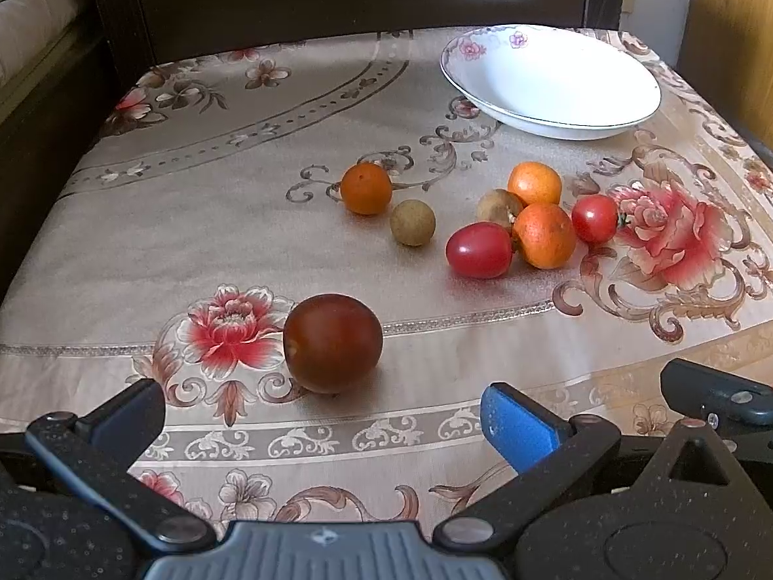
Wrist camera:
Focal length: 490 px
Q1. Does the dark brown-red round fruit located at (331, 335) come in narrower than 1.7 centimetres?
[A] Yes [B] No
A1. [B]

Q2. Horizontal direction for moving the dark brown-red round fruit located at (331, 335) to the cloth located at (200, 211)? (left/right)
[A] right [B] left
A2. [B]

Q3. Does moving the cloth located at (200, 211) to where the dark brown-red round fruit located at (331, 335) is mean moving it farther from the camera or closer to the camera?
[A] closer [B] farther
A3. [A]

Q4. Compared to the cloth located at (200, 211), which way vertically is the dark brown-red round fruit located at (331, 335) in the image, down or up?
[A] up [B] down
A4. [B]

